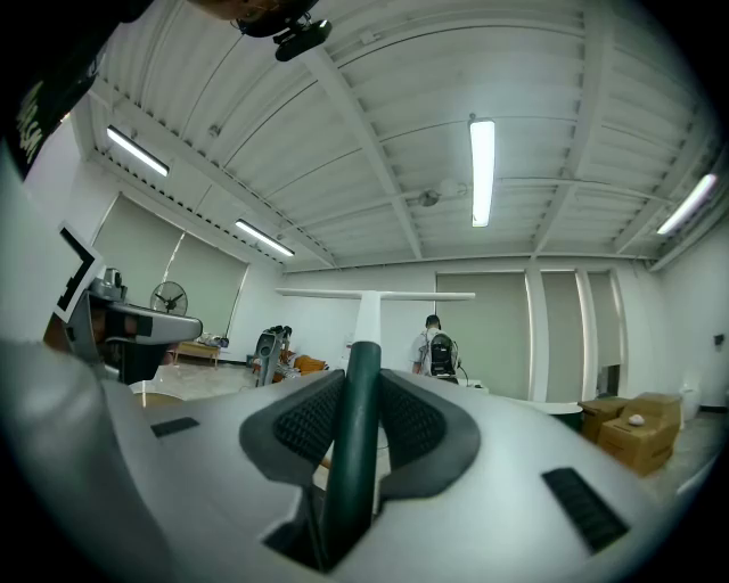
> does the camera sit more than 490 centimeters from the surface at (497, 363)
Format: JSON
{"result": false}
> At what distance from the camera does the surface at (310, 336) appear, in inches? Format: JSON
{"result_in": 139.1}
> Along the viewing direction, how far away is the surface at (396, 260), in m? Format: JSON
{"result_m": 3.037}
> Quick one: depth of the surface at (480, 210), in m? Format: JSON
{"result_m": 1.440}
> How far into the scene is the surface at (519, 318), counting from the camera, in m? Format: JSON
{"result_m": 2.089}
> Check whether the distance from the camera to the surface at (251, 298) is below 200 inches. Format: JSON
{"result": true}
